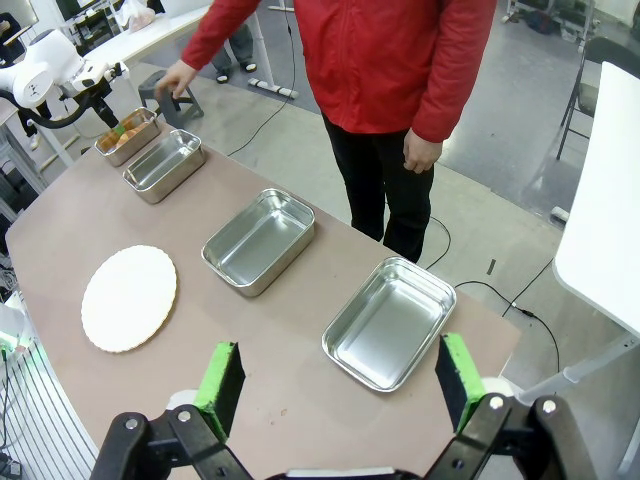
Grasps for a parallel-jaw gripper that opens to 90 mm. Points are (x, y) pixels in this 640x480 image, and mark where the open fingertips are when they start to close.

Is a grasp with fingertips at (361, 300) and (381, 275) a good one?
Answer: No

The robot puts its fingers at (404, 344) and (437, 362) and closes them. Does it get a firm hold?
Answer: Yes

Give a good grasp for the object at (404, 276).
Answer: [[353, 287], [371, 313]]

